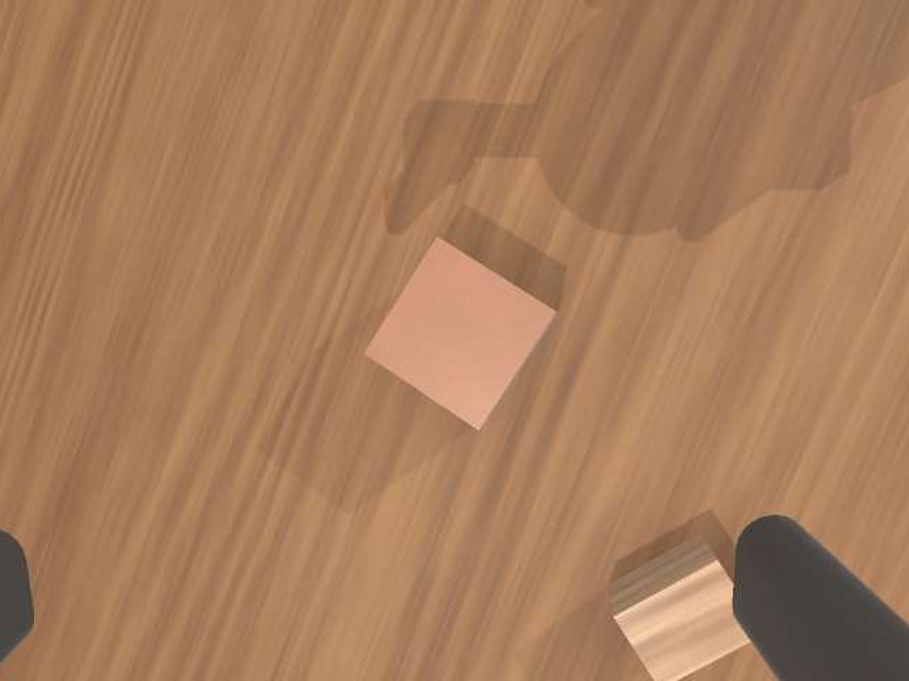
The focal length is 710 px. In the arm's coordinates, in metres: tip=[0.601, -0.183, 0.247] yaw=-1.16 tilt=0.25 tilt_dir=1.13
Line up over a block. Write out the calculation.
Block: at (460, 334)
Going straight down, the gripper lands at: (503, 409)
Error right in the image: about -0.011 m
Error up in the image: about 0.034 m
Image right, in the arm's axes = (cos(yaw), sin(yaw)) = (cos(-1.16), sin(-1.16)) = (0.399, -0.917)
Image up, in the arm's axes = (-sin(yaw), cos(yaw)) = (0.917, 0.399)
Move = error right * image right + error up * image up = -0.011 * (0.399, -0.917) + 0.034 * (0.917, 0.399) = (0.027, 0.024) m
Target = tip + move = (0.601, -0.183) + (0.027, 0.024) = (0.628, -0.159) m
Distance to move = sqrt(0.027^2 + 0.024^2) = 0.036 m
Lined up before moving (within 0.02 m)? 0.036 >= 0.02, so no
